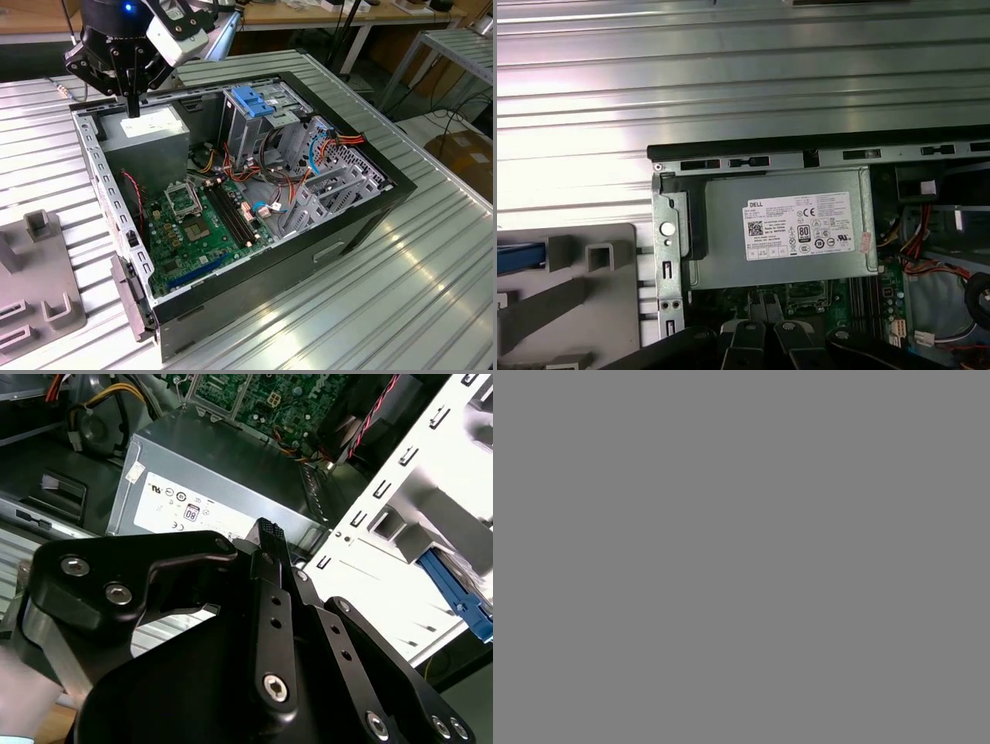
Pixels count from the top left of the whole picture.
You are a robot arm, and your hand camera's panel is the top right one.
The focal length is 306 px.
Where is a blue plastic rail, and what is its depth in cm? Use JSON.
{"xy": [518, 257], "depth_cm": 28.7}
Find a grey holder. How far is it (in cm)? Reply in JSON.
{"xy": [581, 308], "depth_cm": 35.5}
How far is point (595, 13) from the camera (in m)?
0.38
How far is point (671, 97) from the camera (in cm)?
37.7
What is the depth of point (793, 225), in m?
0.21
